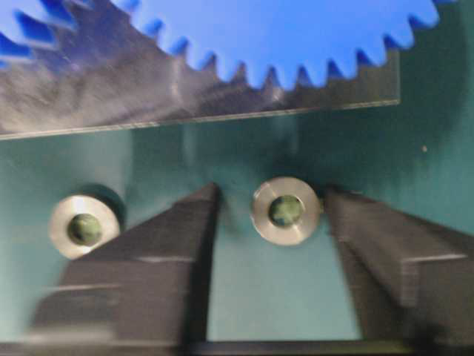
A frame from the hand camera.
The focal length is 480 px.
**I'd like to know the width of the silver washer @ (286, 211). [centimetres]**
2.4 cm

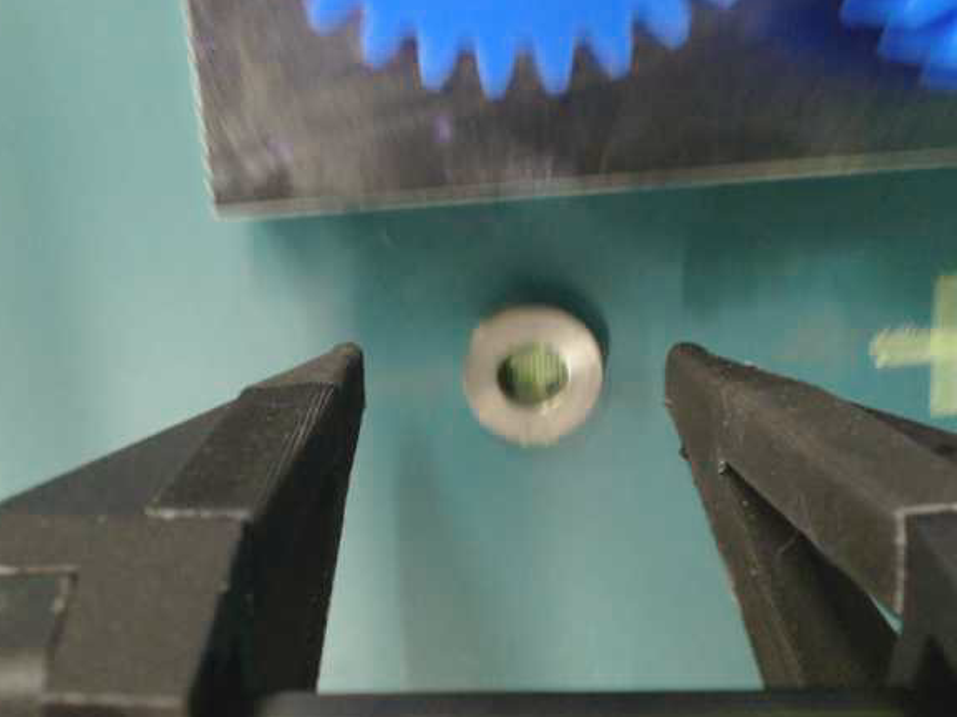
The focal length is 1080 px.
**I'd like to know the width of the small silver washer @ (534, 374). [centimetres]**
2.3 cm

